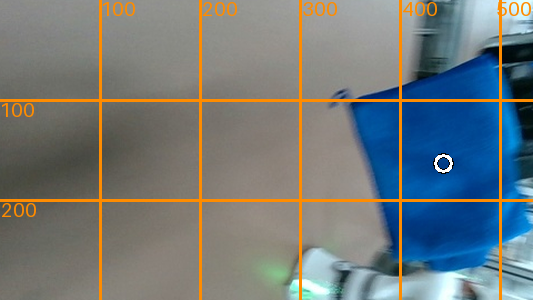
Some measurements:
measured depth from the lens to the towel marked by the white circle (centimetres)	27.0
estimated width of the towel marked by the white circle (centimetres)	9.1
